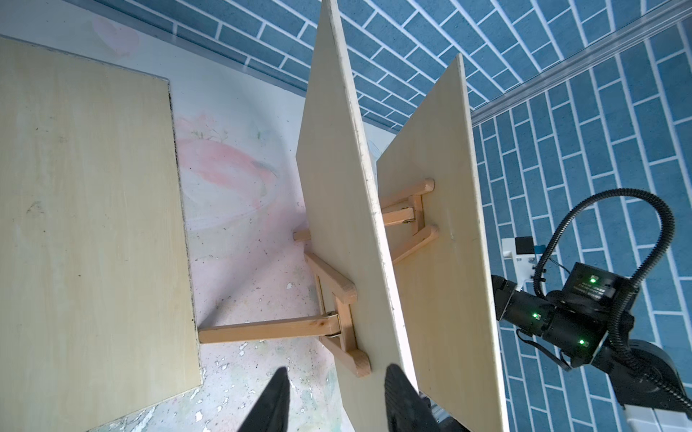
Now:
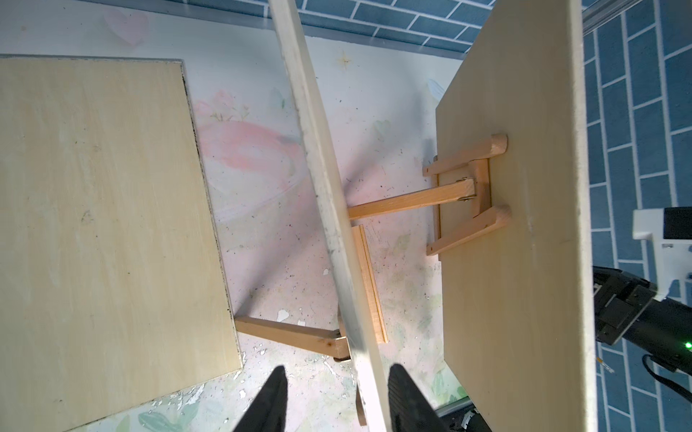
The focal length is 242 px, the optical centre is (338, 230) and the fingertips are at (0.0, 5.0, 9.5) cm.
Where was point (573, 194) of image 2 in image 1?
[475, 212]
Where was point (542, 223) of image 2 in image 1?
[459, 231]
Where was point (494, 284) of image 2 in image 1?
[430, 281]
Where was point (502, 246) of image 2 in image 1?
[434, 253]
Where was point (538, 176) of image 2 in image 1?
[455, 203]
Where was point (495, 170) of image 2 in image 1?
[426, 203]
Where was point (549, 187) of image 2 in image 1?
[462, 209]
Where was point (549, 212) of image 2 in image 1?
[463, 224]
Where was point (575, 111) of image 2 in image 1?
[473, 165]
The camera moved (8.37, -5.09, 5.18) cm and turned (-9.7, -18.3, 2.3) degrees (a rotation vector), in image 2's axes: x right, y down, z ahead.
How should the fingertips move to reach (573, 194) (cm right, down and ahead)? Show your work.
Match in image 1: (475, 212)
Lens distortion: small
With the camera's turn undone = (475, 212) rotated by (9.7, 18.3, -2.3) degrees = (611, 148)
Shift in y = 148 - 194 = -46 px
Pixels from centre = 148 - 230 = -82 px
Depth = (focal length * move down - pixels from centre * move ahead) / shift = (242 * (-5.09) - (-82) * 5.18) / (-46) = (-1231.78 - (-424.76)) / (-46) = -807.02 / (-46) = 17.5 cm
Right of the camera = (x - centre x) * depth / focal length = (573 - 338) * 17.5 / 242 = 17.0 cm
Down from the camera = (y - centre y) * depth / focal length = (194 - 230) * 17.5 / 242 = -2.6 cm
From the fingertips = (right, down, depth) - fingertips = (17.0, -2.6, 17.5) - (0.0, 5.0, 9.5) = (17.0, -7.6, 8.0) cm
Would closing now pinch that exact spot? no
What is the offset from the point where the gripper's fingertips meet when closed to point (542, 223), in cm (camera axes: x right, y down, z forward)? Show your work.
Match in image 1: (459, 231)
Lens distortion: small
With the camera's turn undone = (459, 231) rotated by (9.7, 18.3, -2.3) degrees = (582, 176)
Shift in y = 176 - 223 = -47 px
Pixels from centre = 176 - 230 = -54 px
Depth = (focal length * move down - pixels from centre * move ahead) / shift = (242 * (-5.09) - (-54) * 5.18) / (-47) = (-1231.78 - (-279.72)) / (-47) = -952.06 / (-47) = 20.3 cm
Right of the camera = (x - centre x) * depth / focal length = (542 - 338) * 20.3 / 242 = 17.1 cm
Down from the camera = (y - centre y) * depth / focal length = (223 - 230) * 20.3 / 242 = -0.6 cm
From the fingertips = (right, down, depth) - fingertips = (17.1, -0.6, 20.3) - (0.0, 5.0, 9.5) = (17.1, -5.6, 10.8) cm
Would closing now pinch that exact spot? no
